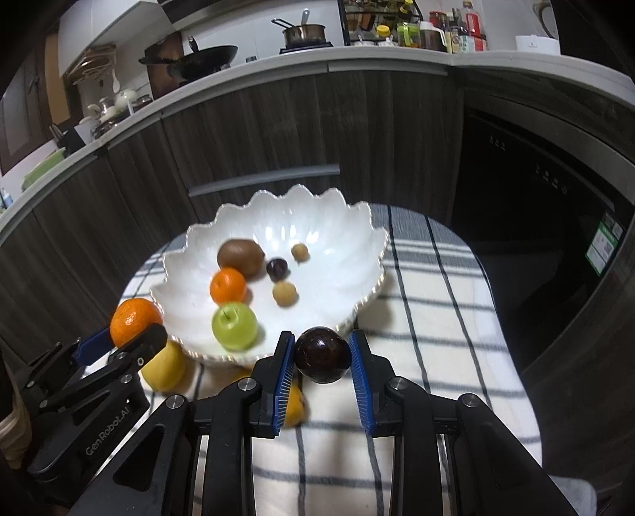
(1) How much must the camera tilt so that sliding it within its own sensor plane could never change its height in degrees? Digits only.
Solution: 50
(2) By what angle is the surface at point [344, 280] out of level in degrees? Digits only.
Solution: 25
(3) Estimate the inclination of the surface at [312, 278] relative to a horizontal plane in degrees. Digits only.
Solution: 2
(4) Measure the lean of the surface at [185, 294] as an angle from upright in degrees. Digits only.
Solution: 36
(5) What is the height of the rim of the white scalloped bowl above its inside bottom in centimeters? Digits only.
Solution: 6.1
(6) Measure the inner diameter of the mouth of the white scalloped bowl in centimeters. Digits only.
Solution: 26.8
